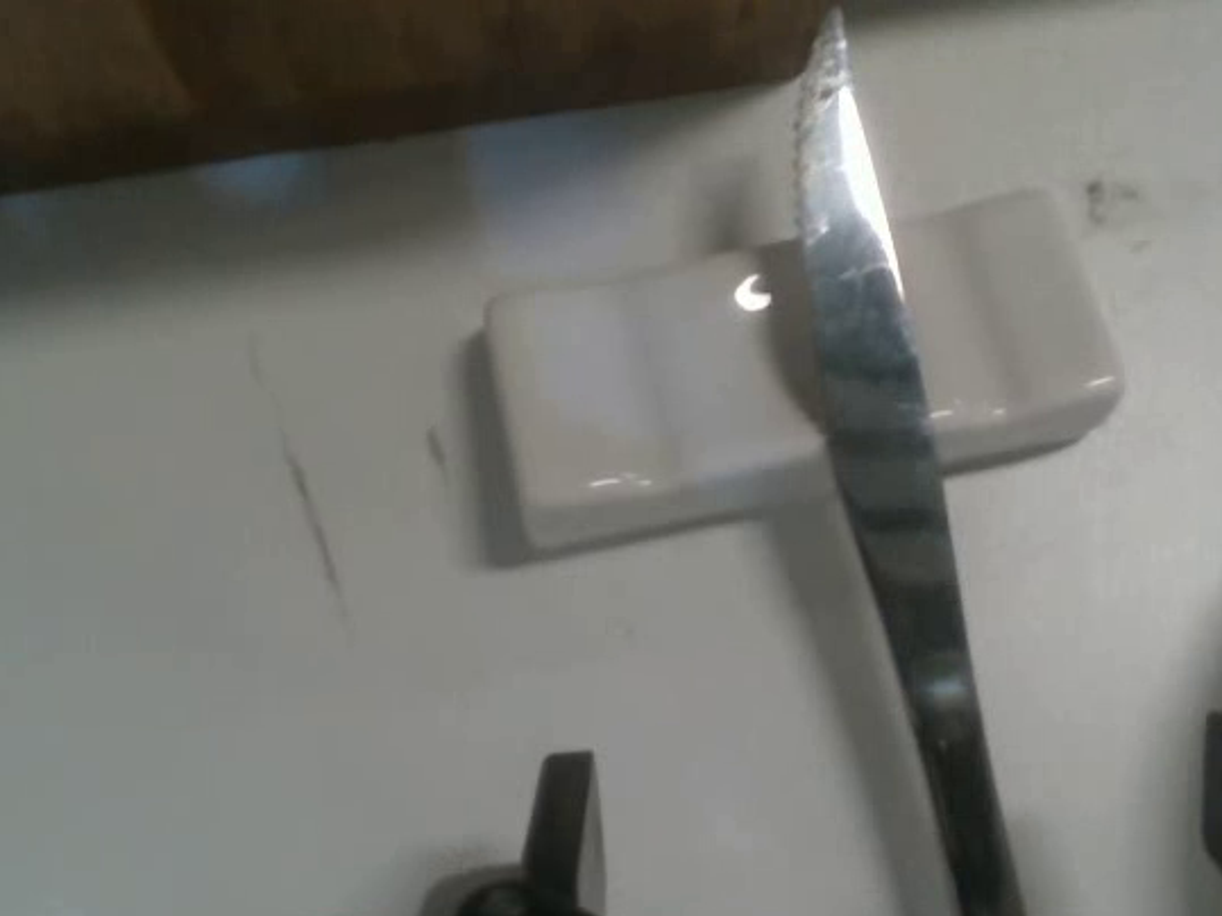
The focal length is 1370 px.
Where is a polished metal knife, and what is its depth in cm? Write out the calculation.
Position in the image: (878, 418)
Edge pixels: (848, 515), (944, 496)
Apparent size = √((944 − 848)² + (515 − 496)²) = 98 px
True size ≈ 1.6 cm
Distance from the camera = focal length × true size ÷ apparent size = 1370 × 1.6 ÷ 98 = 22.4 cm
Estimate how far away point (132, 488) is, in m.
0.236
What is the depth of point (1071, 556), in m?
0.239
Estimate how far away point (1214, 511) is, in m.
0.242
